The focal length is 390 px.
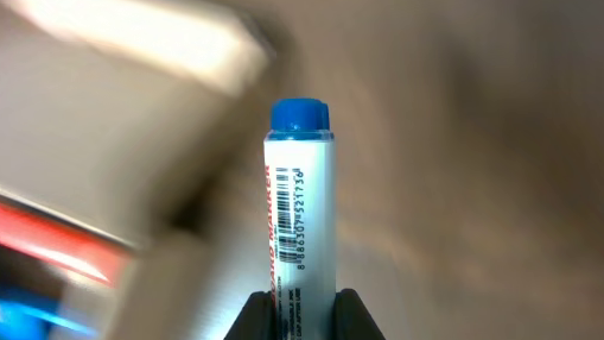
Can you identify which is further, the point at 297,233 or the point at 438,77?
the point at 438,77

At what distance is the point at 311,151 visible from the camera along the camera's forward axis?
0.238 ft

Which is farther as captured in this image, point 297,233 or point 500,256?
point 500,256

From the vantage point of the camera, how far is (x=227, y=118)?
0.261 meters

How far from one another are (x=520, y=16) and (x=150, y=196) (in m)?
0.270

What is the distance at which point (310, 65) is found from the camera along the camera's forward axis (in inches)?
10.14

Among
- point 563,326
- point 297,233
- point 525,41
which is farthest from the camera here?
point 525,41

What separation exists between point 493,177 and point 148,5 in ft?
0.788

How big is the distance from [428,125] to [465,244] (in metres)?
0.077

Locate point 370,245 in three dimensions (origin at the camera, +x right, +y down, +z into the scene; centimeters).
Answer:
(4.3, 4.7, 24.0)

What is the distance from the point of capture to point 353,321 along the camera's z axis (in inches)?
2.73

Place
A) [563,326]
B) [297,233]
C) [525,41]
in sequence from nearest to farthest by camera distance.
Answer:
[297,233] → [563,326] → [525,41]

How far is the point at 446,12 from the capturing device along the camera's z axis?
25.0 cm

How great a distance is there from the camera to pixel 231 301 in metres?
0.247

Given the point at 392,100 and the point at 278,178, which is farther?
the point at 392,100

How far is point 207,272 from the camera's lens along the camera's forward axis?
0.251 metres

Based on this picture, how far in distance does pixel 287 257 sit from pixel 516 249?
206 mm

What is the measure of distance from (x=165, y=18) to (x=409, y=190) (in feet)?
0.619

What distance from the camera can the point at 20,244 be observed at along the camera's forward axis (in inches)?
9.22

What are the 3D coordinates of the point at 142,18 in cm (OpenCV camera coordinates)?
(-10.2, -9.8, 25.2)

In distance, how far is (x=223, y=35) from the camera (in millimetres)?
240

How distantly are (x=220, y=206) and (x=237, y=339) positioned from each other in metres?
0.196

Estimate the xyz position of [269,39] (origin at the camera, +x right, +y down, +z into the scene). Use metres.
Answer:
(-0.021, -0.088, 0.263)
